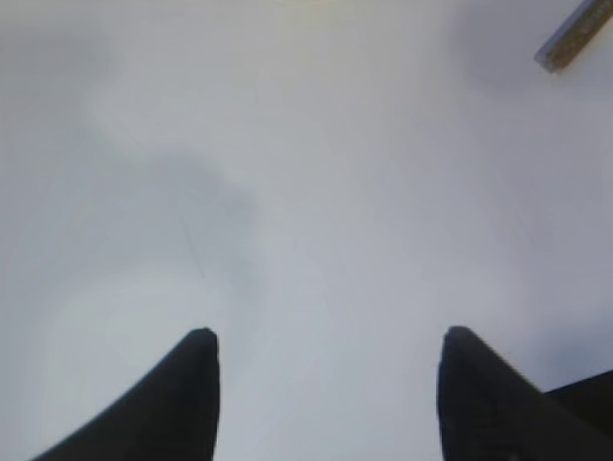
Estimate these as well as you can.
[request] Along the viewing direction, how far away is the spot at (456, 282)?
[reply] From where the picture was taken, the spot at (456, 282) is about 33 cm away.
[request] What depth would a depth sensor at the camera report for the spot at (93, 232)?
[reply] The camera sees the spot at (93, 232) at a depth of 34 cm.
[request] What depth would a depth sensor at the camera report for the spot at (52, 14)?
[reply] The z-distance from the camera to the spot at (52, 14) is 34 cm.
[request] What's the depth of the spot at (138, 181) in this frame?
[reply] Seen from the camera, the spot at (138, 181) lies at a depth of 34 cm.
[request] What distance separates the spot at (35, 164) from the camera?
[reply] The range from the camera to the spot at (35, 164) is 34 cm.
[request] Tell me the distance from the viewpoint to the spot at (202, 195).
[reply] The distance between the lens and the spot at (202, 195) is 34 cm.
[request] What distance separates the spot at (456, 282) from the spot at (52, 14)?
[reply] The vector from the spot at (456, 282) to the spot at (52, 14) has a length of 28 cm.
